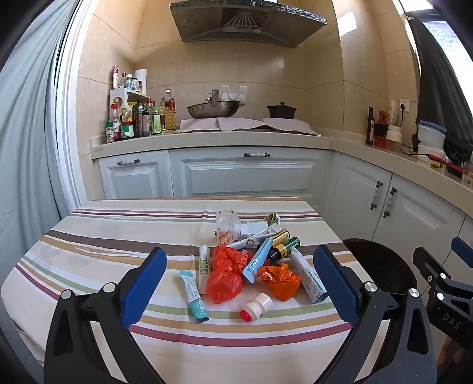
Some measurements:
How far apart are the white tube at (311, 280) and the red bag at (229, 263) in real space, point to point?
0.115 m
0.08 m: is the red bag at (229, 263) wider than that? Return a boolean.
False
